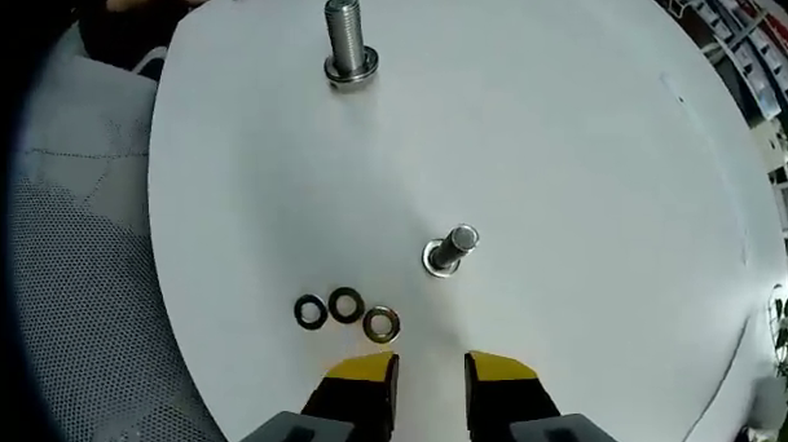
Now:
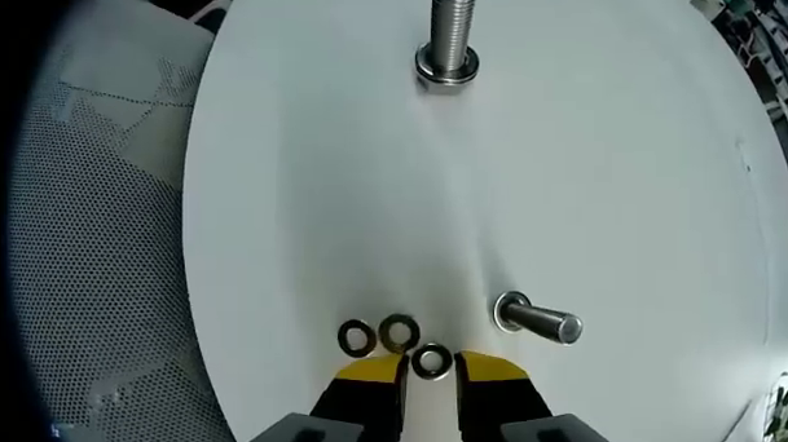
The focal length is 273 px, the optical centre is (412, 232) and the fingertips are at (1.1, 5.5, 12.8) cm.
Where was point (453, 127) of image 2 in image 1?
[368, 116]
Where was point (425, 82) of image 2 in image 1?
[335, 84]
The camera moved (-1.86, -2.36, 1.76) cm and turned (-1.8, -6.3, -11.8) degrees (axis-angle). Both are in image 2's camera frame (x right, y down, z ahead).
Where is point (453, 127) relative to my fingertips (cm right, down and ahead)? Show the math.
In image 1: (368, 116)
Lens distortion: too large to triangulate
Depth by eye ≈ 14.5 cm
Right of the camera ≈ 2.3 cm
Down from the camera ≈ -6.0 cm
From the fingertips = (right, down, depth) - fingertips = (2.3, -6.0, 14.5) - (1.1, 5.5, 12.8) = (1.2, -11.5, 1.7) cm
Between the fingers? no
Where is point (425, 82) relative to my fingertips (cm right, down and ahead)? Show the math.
In image 1: (335, 84)
Lens distortion: too large to triangulate
Depth by eye ≈ 13.9 cm
Right of the camera ≈ 0.7 cm
Down from the camera ≈ -8.6 cm
From the fingertips = (right, down, depth) - fingertips = (0.7, -8.6, 13.9) - (1.1, 5.5, 12.8) = (-0.4, -14.1, 1.1) cm
Between the fingers? no
